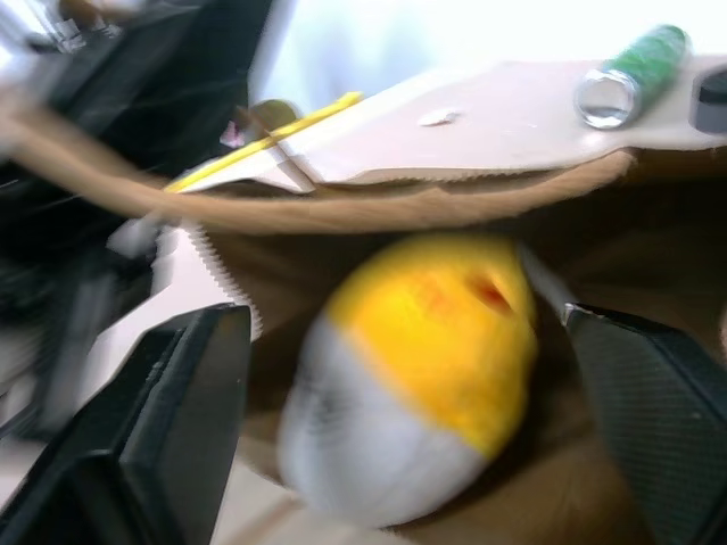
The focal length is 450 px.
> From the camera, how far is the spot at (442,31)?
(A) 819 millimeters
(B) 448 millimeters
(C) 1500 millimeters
A
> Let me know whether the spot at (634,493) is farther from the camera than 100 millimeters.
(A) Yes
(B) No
B
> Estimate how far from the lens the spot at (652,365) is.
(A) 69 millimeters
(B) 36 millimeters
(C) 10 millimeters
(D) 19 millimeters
A
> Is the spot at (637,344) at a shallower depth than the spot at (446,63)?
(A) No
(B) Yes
B
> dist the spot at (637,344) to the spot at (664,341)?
4 millimeters
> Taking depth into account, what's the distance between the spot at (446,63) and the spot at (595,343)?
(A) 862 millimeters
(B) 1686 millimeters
A
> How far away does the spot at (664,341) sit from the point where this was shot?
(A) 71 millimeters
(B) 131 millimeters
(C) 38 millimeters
A
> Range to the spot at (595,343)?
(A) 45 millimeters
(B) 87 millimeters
B
